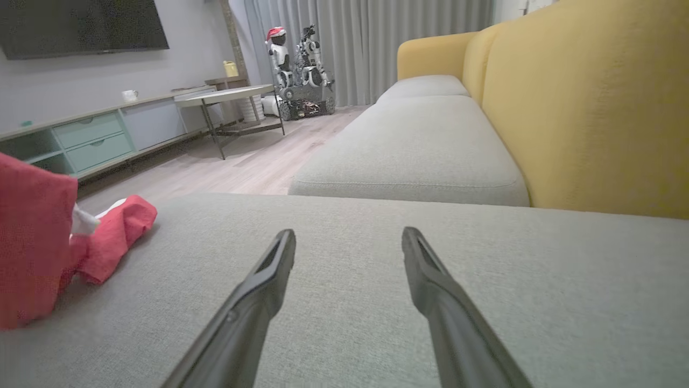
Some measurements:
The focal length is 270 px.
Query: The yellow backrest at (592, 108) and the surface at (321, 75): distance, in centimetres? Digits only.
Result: 328.7
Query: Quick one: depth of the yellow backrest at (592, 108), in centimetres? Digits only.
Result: 38.9
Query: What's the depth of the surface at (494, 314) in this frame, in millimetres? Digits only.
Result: 220
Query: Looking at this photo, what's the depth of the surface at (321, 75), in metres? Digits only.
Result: 3.214
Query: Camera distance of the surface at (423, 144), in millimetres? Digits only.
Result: 682
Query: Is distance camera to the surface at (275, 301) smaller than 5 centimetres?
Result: No
